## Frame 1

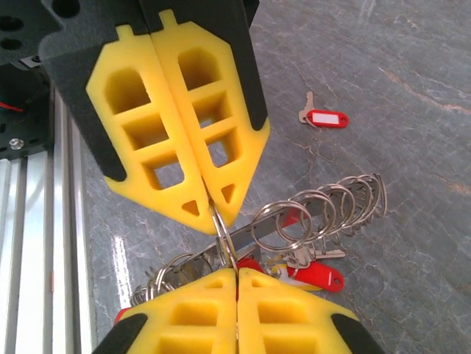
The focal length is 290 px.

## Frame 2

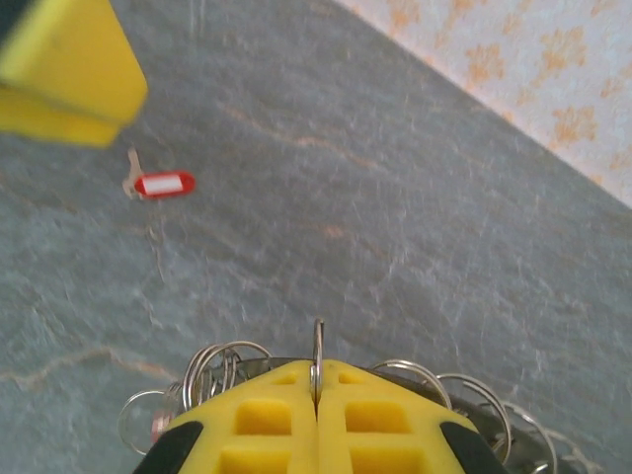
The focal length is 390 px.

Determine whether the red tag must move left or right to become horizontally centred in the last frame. right
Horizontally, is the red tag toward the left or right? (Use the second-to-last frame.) right
